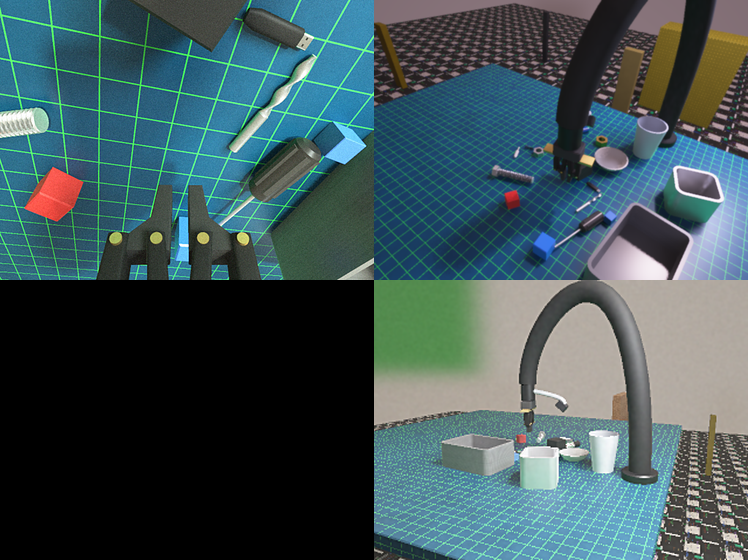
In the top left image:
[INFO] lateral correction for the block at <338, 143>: right
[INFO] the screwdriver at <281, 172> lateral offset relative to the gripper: right 7.1 centimeters
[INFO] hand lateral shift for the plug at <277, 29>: right 5.0 centimeters
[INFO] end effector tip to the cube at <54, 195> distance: 11.3 centimeters
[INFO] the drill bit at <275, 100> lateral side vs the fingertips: right
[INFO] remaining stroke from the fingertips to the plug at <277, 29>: 6.0 centimeters
